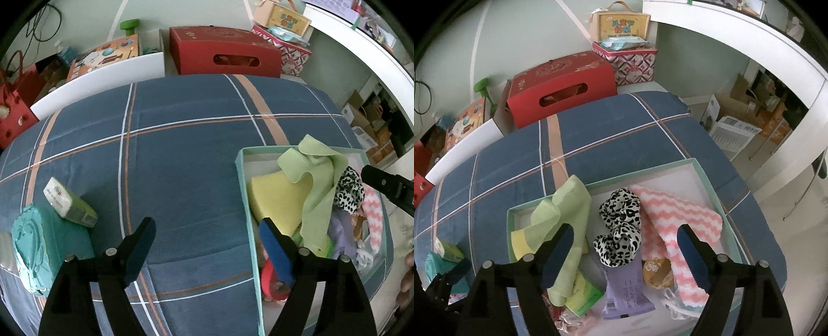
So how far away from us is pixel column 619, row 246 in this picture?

14.8 centimeters.

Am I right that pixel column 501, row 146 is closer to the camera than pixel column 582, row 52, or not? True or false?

True.

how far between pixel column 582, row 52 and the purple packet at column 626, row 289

74.6 centimeters.

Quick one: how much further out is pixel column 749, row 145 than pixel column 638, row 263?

73.3 centimeters.

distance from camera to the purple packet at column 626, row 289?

14.6 centimeters.

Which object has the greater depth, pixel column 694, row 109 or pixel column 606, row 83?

Pixel column 694, row 109.

